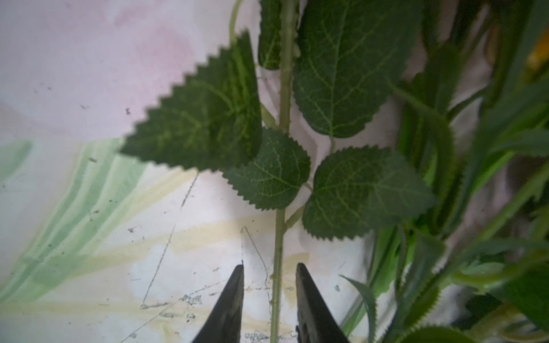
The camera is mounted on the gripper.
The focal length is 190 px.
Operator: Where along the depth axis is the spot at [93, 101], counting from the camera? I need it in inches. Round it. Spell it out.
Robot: three inches
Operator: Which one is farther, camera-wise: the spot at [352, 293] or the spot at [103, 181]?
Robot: the spot at [352, 293]
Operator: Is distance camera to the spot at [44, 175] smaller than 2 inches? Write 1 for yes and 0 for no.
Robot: 0
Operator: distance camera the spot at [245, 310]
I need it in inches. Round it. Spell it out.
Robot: five inches
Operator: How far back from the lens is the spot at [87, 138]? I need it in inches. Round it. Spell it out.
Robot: three inches
